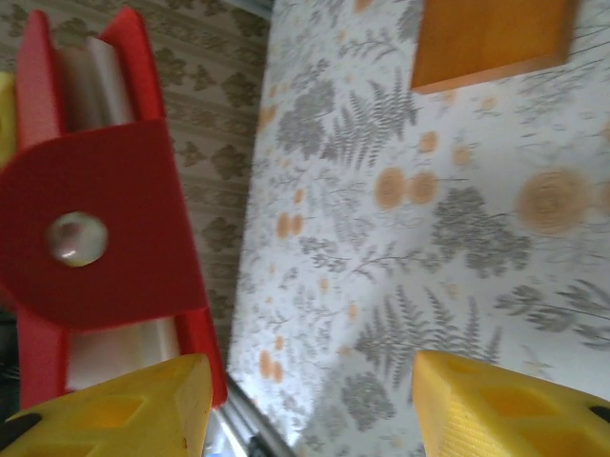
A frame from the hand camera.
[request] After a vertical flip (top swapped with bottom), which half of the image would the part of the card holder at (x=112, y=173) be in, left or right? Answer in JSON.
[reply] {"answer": "left"}
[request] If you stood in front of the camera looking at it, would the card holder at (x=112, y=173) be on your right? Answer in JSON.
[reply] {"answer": "yes"}
